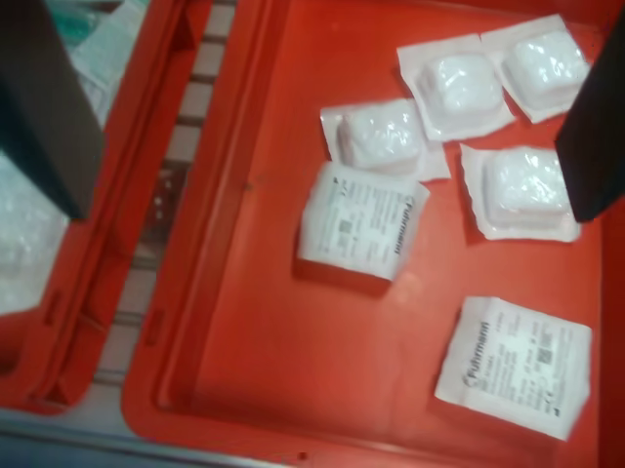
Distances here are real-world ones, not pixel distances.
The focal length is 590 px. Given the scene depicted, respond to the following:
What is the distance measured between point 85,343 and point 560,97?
376 millimetres

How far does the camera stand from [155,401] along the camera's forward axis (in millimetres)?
313

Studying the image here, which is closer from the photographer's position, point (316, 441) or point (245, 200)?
point (316, 441)

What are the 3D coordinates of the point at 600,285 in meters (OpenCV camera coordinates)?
(0.196, 0.039, 0.410)

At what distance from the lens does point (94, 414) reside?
0.378 metres

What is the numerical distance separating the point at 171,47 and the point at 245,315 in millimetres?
202

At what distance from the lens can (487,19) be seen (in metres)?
0.488

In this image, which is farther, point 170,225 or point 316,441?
point 170,225

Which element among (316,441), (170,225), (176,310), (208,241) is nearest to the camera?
(316,441)

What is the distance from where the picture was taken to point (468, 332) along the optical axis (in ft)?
1.230

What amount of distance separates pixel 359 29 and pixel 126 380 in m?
0.326

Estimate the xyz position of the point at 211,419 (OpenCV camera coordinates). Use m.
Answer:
(-0.051, 0.097, 0.303)

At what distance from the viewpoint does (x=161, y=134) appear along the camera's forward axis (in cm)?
43.0

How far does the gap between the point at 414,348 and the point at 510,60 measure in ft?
0.765

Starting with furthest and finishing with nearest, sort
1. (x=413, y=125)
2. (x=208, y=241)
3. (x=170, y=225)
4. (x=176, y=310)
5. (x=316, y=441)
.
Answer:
(x=413, y=125)
(x=170, y=225)
(x=208, y=241)
(x=176, y=310)
(x=316, y=441)

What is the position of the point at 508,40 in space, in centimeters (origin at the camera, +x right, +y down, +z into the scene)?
(15.4, -14.8, 47.3)

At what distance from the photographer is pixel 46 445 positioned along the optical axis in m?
0.372

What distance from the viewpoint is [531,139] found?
44.9 centimetres

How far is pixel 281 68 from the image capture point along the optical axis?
0.472m

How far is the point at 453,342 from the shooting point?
0.378m

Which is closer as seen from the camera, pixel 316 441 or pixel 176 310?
pixel 316 441

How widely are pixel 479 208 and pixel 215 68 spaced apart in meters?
0.230

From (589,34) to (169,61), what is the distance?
1.093ft
